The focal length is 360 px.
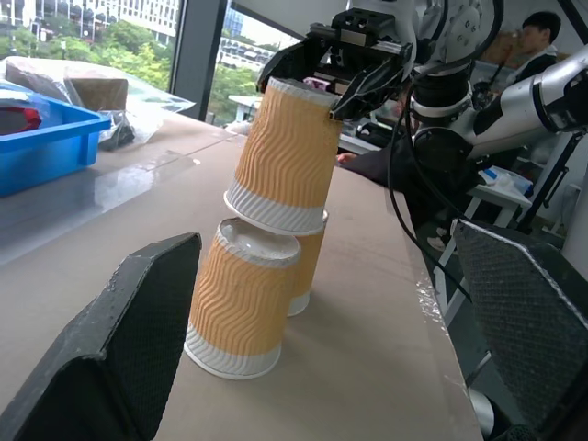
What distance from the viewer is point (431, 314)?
0.359 m

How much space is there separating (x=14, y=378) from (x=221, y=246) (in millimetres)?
125

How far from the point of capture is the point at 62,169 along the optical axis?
40.0 centimetres

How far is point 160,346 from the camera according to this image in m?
0.073

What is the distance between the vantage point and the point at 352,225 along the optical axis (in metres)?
0.515

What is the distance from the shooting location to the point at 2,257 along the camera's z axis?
10.29 inches

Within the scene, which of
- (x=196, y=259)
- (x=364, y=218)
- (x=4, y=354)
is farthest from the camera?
(x=364, y=218)

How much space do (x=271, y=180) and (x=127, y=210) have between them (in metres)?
0.234

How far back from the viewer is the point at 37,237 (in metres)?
0.296

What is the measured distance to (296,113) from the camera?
0.200 metres

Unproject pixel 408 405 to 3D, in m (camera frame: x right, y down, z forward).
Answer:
(0.078, 0.126, 0.247)

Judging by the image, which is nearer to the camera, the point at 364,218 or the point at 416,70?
the point at 416,70

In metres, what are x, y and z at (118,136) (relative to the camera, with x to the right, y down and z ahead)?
(-0.257, -0.127, 0.523)

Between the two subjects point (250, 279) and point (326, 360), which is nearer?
point (250, 279)

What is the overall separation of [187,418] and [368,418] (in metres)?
0.112

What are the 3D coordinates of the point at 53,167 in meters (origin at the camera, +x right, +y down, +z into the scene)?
(-0.260, -0.060, 0.385)

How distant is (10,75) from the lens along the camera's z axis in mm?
493

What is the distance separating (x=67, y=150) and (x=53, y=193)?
0.177 ft

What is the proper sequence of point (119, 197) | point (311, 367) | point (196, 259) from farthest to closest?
point (119, 197), point (311, 367), point (196, 259)

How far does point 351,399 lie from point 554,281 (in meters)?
0.204

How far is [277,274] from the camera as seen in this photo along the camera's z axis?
0.210 m

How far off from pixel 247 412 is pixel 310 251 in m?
0.126

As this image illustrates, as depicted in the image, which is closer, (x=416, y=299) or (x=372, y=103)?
(x=372, y=103)
